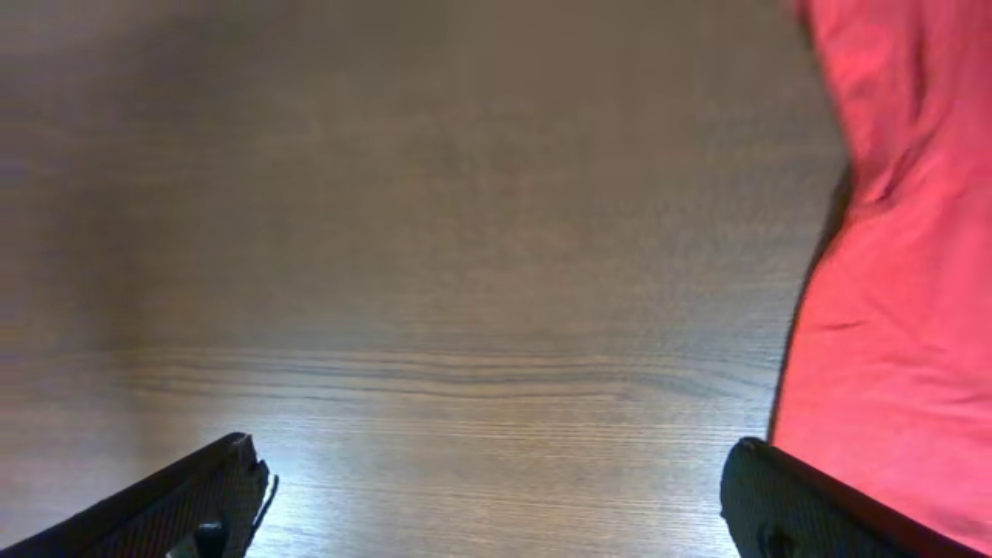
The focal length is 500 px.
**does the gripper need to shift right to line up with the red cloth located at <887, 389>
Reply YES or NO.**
YES.

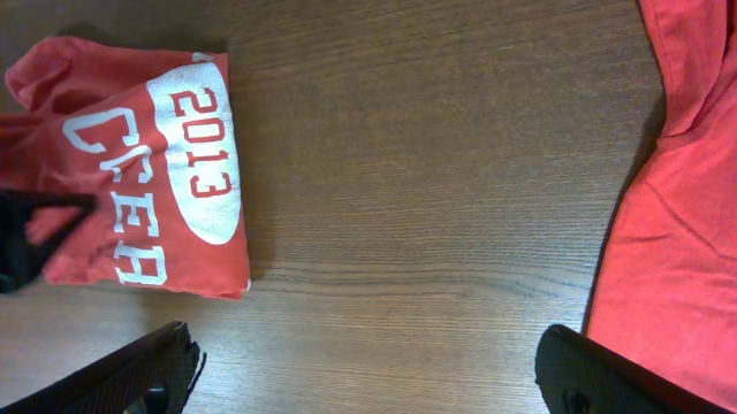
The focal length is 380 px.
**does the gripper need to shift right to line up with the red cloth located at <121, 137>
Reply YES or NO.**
NO.

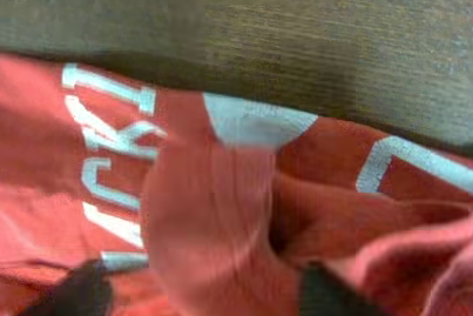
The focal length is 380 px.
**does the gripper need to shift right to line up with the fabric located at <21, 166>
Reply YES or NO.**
NO.

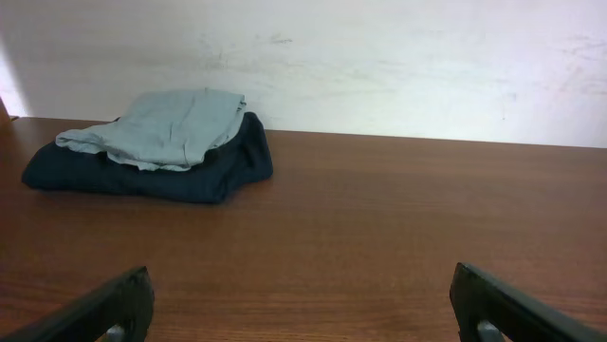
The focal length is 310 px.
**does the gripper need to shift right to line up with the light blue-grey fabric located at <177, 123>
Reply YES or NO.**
NO.

